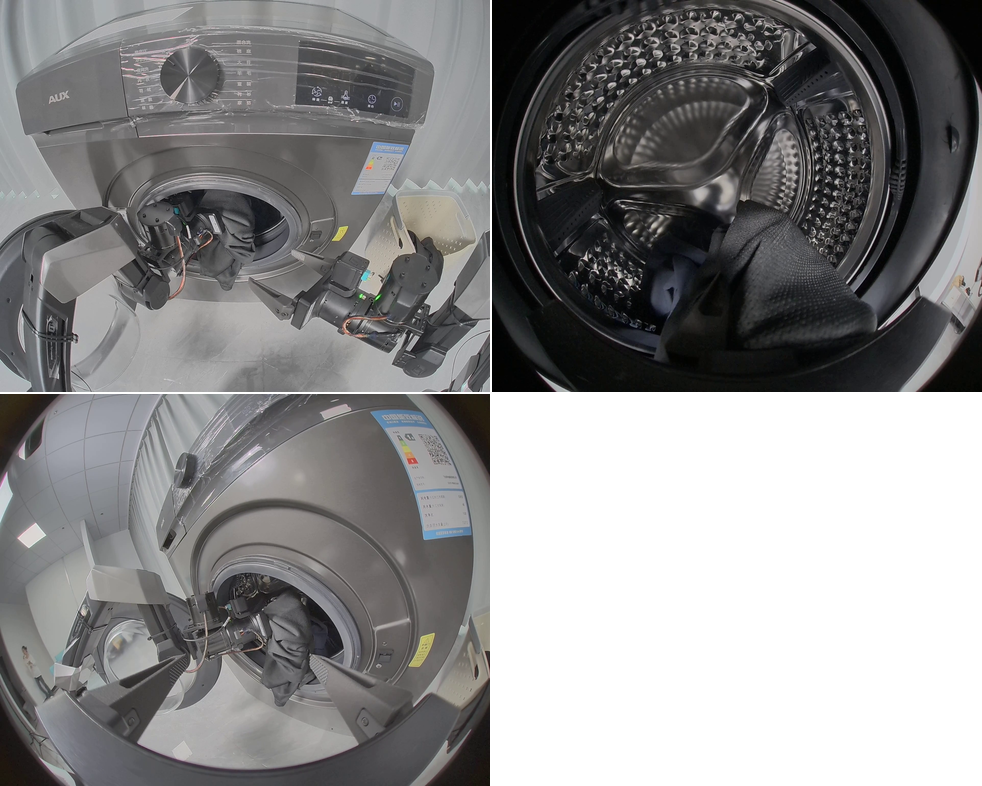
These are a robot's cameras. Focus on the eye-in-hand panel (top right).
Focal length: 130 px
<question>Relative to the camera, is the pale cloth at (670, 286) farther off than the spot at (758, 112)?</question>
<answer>No.</answer>
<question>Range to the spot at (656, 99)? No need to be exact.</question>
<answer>18 cm.</answer>
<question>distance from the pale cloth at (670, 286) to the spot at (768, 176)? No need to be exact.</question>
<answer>28 cm.</answer>
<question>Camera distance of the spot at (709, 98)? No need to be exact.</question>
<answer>21 cm.</answer>
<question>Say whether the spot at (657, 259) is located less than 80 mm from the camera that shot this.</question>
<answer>No.</answer>
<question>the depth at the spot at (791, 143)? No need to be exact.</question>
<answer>29 cm.</answer>
